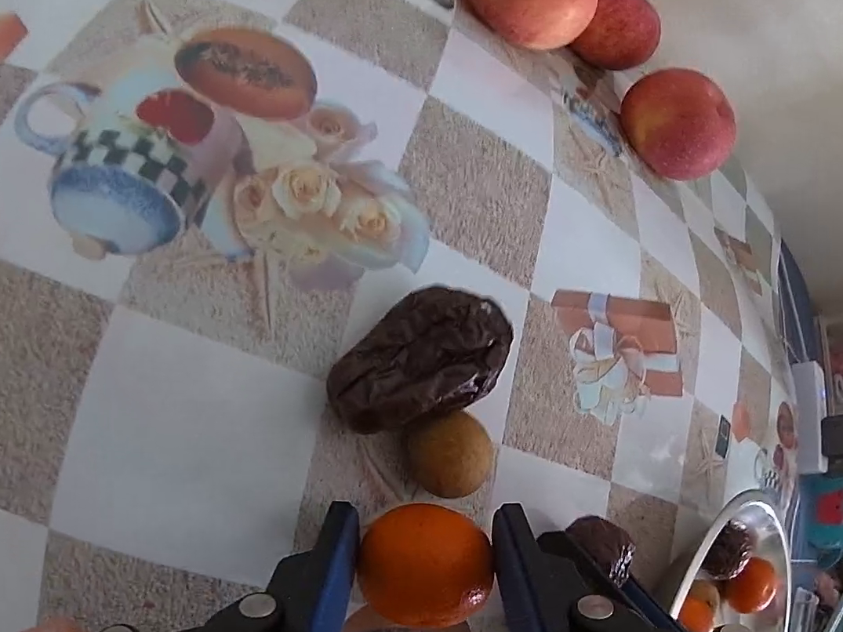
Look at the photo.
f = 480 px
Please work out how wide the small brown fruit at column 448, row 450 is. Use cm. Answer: My estimate is 2.4 cm.
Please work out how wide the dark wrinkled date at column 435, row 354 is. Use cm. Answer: My estimate is 3.2 cm.
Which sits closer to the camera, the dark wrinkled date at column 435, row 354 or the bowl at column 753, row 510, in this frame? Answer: The dark wrinkled date is closer.
